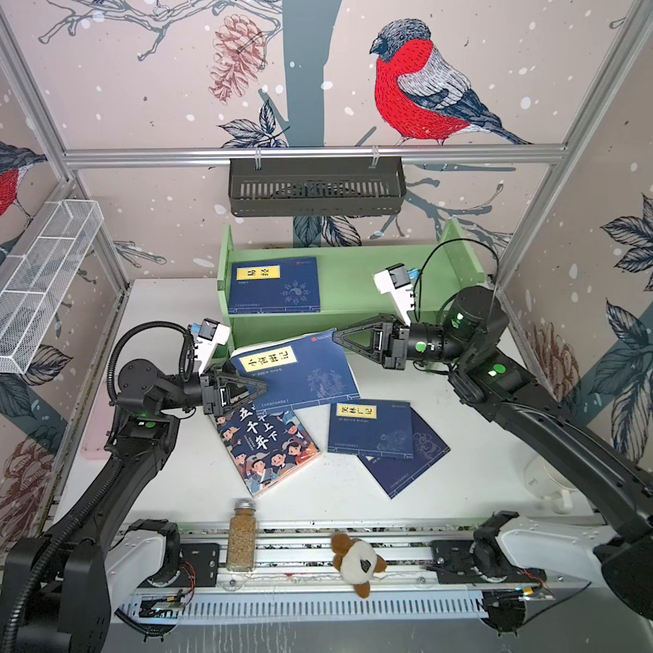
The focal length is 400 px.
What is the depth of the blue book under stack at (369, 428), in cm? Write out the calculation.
Physical size ≈ 18.9 cm
Endpoints: (327, 428), (411, 428)
Size in the image = 411 - 327 = 84 px
Depth = focal length * physical size / size in the image = 400 * 18.9 / 84 = 90.0 cm
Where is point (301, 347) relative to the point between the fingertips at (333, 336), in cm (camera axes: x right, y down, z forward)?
-4.7, 1.8, 2.0
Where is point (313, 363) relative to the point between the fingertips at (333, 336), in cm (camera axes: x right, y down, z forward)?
-2.9, 4.4, 1.8
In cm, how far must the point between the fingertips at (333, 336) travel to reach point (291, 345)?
6.7
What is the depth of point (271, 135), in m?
0.939
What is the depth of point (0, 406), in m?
0.769
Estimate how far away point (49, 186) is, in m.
0.940
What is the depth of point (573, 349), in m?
0.945
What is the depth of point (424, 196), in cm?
105.4
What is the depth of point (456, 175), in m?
1.013
